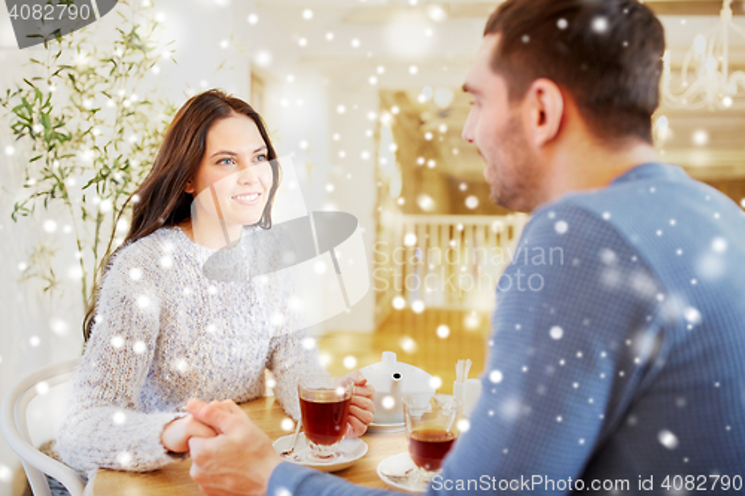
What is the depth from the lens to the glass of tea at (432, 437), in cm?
78.4
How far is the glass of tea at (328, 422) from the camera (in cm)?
87.2
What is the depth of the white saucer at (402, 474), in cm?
81.9
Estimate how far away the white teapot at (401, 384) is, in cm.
100.9
